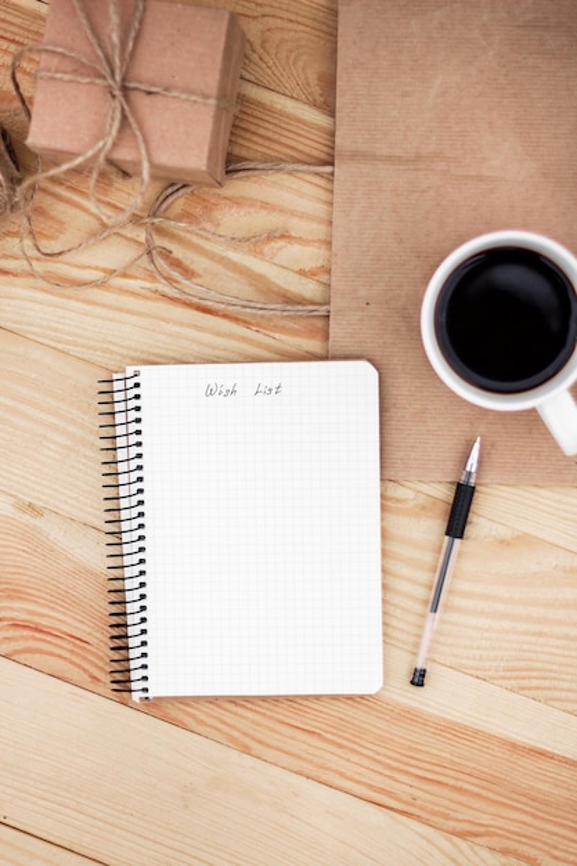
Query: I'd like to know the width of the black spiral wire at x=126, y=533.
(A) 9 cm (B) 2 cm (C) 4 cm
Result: B
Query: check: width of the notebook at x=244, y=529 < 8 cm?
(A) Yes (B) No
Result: B
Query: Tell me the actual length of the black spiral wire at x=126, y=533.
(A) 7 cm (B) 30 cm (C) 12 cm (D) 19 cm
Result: D
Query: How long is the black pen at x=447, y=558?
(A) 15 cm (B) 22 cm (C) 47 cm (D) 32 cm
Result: A
